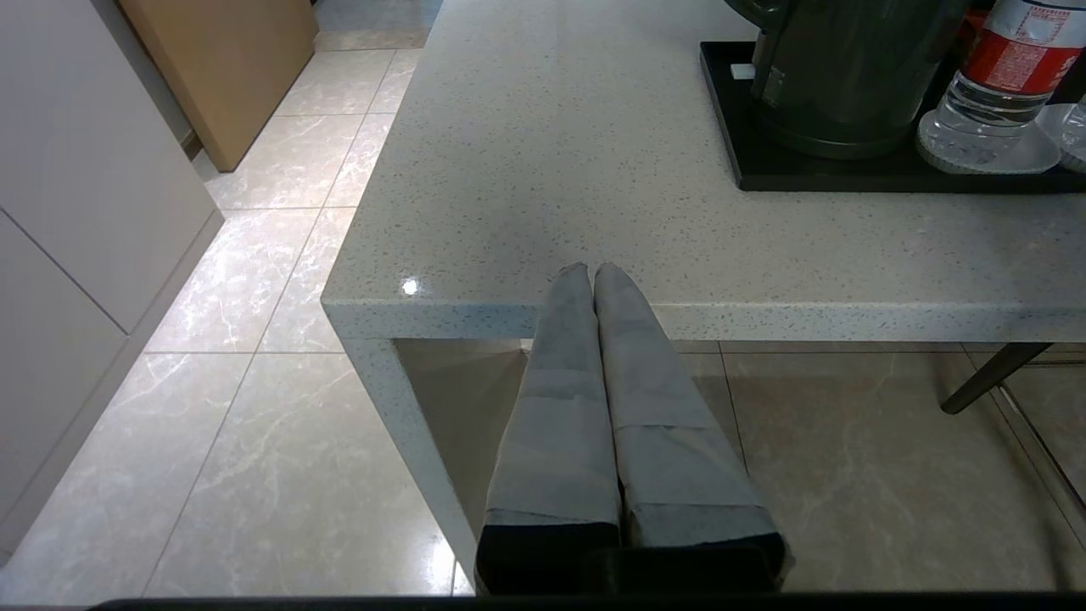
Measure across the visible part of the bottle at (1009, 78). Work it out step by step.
Real span ≈ 6.5 cm
Endpoints: (971, 53), (1044, 102)
Apparent span = √((1044 − 971)² + (102 − 53)²) = 88 px
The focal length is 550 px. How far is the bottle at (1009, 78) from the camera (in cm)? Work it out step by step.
Distance = focal length × real span ÷ apparent span = 550 × 6.5 ÷ 88 = 40.6 cm
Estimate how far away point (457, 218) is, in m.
0.461
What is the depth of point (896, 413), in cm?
130.6
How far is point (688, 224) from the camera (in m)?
0.438
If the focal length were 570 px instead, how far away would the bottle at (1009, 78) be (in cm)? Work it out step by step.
Distance = focal length × real span ÷ apparent span = 570 × 6.5 ÷ 88 = 42.1 cm
